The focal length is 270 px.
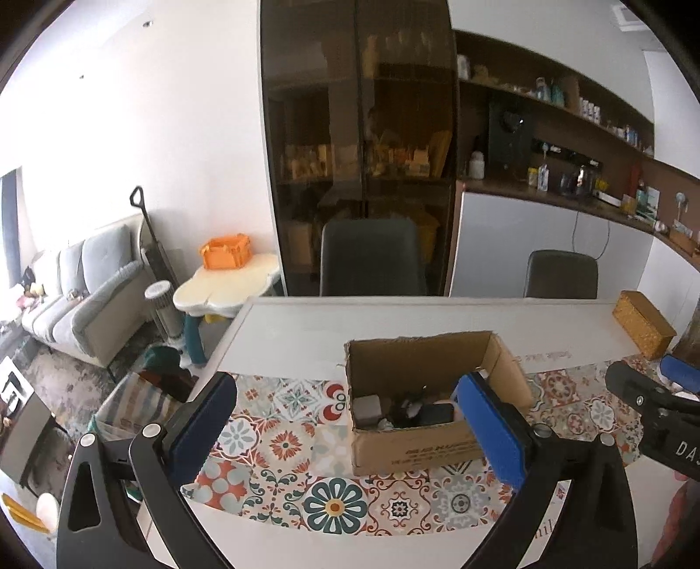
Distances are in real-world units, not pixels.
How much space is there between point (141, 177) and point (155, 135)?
35.5 centimetres

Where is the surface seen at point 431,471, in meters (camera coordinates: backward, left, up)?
(-0.335, -0.129, -0.266)

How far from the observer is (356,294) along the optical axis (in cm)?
103.3

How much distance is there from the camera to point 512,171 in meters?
1.17

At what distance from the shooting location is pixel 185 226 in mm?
1620

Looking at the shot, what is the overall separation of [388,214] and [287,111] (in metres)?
0.69

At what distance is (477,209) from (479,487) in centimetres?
102.6

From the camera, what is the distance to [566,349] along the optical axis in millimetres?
508

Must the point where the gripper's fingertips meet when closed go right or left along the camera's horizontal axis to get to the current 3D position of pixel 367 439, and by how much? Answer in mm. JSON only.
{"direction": "right", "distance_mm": 22}

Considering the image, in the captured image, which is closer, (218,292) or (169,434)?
(169,434)

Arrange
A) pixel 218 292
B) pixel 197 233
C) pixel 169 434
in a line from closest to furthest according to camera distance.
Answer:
pixel 169 434
pixel 218 292
pixel 197 233

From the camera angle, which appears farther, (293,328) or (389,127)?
(389,127)

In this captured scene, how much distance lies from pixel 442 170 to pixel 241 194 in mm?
1171

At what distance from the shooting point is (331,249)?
1001 millimetres

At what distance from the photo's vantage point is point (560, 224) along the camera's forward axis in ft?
3.12

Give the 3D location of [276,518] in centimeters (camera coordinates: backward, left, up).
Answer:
(-27.8, 10.1, -31.6)

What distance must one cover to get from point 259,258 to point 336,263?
31.52 inches

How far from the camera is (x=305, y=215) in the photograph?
1.26m

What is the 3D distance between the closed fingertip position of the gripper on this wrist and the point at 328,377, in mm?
405

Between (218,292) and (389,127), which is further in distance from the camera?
(218,292)

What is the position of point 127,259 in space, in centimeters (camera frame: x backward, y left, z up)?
(-153.4, 167.3, 29.2)

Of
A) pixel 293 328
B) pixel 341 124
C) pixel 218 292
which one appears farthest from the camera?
pixel 218 292

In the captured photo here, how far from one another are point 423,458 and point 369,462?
0.07 meters

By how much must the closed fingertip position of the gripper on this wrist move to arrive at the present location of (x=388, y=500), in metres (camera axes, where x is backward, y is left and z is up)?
(-0.173, -0.059, -0.256)

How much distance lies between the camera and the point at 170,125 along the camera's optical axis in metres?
1.24

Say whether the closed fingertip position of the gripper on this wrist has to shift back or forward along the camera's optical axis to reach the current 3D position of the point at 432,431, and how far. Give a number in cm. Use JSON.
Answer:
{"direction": "forward", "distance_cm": 13.0}

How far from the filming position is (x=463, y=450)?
30.2cm
